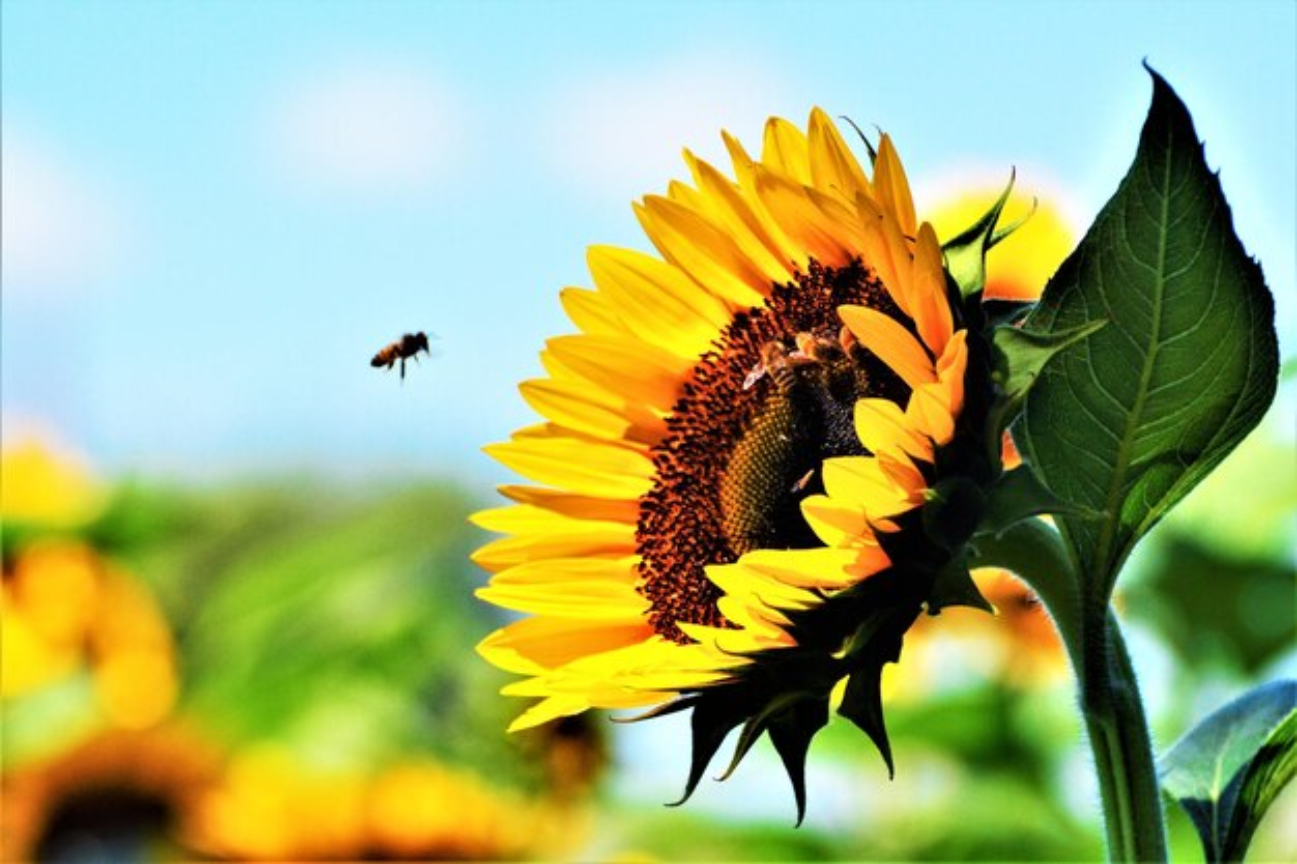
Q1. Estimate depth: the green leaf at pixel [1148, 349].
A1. 56.8 cm

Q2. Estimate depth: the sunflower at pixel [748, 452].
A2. 64.4 cm

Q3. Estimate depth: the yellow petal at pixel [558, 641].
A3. 64.5 cm

